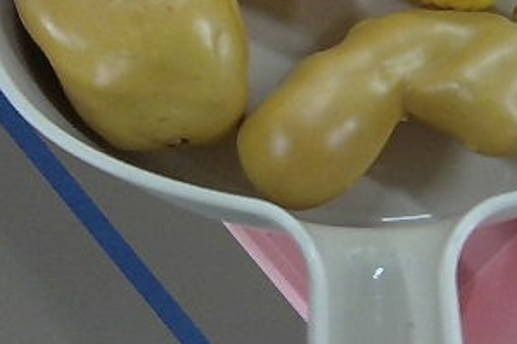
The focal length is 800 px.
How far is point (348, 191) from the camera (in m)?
0.20
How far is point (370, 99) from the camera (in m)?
0.18
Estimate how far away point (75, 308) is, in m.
0.37
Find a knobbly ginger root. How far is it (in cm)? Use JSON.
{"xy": [478, 75], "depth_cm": 18.6}
